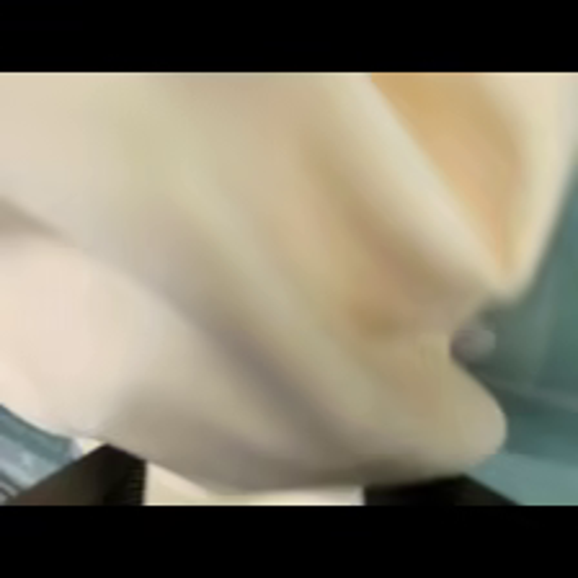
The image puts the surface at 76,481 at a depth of 14 centimetres.
